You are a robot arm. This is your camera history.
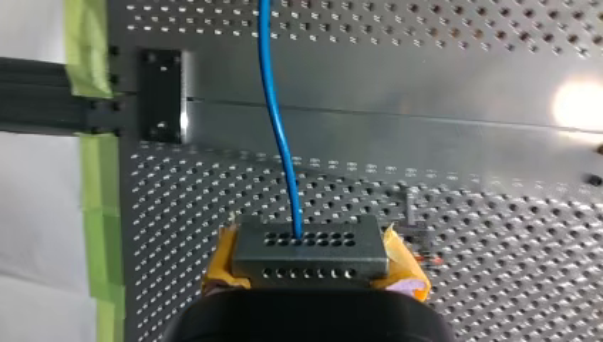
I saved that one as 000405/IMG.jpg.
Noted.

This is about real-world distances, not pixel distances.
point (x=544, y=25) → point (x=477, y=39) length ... 57 mm.
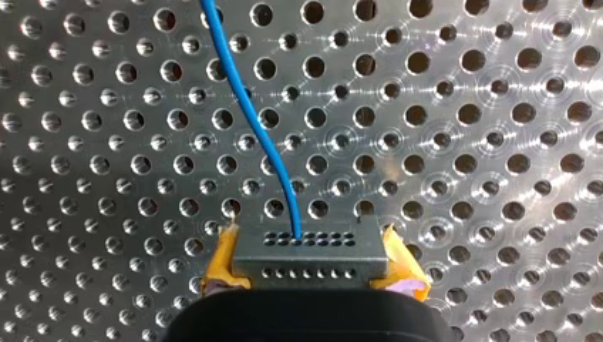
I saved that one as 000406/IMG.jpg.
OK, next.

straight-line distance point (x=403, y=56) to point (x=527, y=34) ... 45 mm.
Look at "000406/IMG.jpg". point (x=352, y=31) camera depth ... 166 mm.
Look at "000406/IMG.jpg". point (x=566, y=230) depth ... 177 mm.
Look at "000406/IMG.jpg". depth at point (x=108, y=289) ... 217 mm.
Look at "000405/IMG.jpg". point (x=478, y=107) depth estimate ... 407 mm.
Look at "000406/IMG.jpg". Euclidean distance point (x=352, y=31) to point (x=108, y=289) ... 170 mm.
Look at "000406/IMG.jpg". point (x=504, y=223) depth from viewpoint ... 180 mm.
